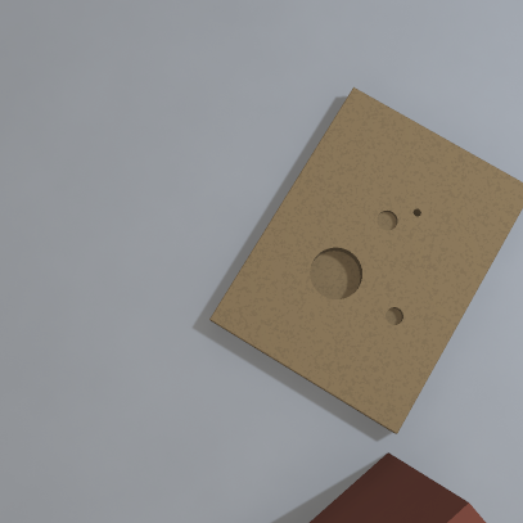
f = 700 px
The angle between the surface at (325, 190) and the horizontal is 0°.
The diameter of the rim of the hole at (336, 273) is 3 cm.
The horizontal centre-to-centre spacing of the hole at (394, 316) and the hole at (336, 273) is 4 cm.
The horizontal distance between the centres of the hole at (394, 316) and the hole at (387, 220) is 5 cm.
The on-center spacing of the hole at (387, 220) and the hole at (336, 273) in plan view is 4 cm.
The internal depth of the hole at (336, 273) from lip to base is 1 cm.
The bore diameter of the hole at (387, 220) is 1 cm.
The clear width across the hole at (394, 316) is 1 cm.
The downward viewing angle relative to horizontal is 80°.
